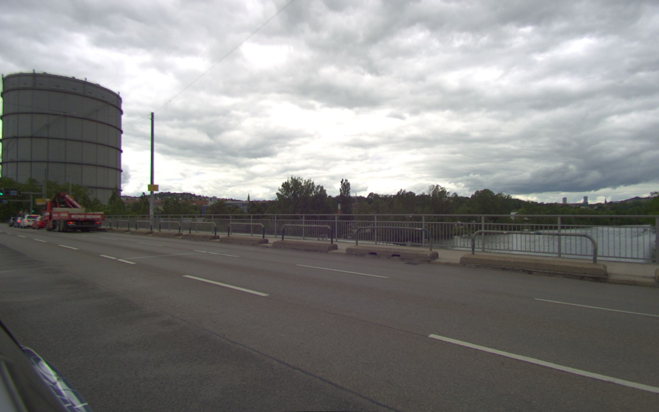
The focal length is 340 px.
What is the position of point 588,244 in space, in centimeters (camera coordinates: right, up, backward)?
(797, -116, -1034)

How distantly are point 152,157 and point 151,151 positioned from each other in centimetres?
56

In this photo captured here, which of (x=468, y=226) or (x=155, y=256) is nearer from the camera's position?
(x=155, y=256)

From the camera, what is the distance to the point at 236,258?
11.1 metres

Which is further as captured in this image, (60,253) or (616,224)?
(60,253)

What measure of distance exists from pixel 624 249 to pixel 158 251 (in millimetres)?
15144

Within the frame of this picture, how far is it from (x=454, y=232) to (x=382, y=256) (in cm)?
339

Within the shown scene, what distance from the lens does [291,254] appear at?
40.5 feet

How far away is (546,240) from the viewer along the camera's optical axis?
11038 millimetres

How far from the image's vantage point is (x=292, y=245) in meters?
14.5

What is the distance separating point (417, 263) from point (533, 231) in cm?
319

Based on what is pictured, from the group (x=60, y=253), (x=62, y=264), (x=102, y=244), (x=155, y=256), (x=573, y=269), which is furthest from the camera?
(x=102, y=244)

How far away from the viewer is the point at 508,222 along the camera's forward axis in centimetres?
1173

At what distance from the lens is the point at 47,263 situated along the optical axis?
9.73m

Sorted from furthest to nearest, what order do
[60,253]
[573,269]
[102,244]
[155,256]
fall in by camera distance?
[102,244]
[60,253]
[155,256]
[573,269]

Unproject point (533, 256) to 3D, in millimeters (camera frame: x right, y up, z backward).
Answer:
(5561, -1336, -9089)

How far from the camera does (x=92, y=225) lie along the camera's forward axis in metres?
29.5

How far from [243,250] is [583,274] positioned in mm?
10954

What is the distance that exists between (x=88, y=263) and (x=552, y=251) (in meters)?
13.9

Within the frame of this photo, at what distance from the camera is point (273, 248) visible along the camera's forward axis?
47.8ft

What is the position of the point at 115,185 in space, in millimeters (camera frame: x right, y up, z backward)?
(-43584, 3920, -71381)

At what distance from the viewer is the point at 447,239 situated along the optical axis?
13023 mm
